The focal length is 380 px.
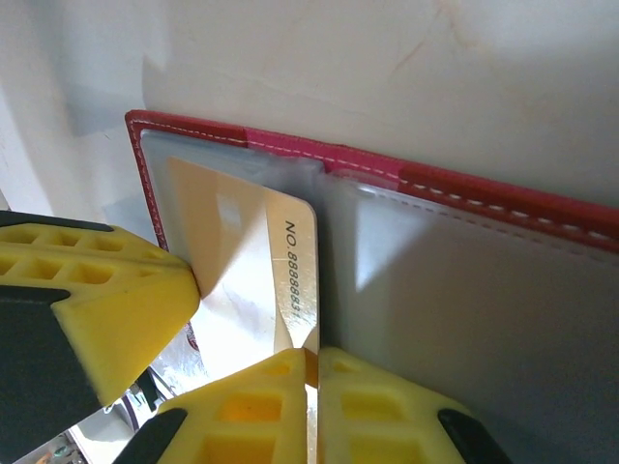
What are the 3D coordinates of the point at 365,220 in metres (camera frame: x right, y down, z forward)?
(0.011, -0.002, 0.070)

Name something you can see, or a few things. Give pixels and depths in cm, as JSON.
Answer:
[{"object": "gold card", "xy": [243, 280], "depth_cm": 10.3}]

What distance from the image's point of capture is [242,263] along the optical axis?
0.327 ft

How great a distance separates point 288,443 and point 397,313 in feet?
0.105

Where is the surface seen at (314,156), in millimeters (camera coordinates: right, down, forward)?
(1, -15, 76)

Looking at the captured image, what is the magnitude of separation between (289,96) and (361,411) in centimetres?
6.3

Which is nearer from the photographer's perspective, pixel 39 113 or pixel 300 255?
pixel 300 255

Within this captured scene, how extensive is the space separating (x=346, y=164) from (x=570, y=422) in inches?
2.21

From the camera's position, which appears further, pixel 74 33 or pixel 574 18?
pixel 74 33

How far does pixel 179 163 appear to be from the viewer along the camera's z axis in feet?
0.342

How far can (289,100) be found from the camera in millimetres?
77

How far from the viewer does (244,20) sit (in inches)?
3.02

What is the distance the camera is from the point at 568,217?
0.049m

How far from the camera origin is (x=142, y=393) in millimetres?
327

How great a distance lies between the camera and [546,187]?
0.051m

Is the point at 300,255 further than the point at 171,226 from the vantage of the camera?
No

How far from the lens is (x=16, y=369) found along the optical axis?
9.5 centimetres

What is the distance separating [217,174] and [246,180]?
12 mm
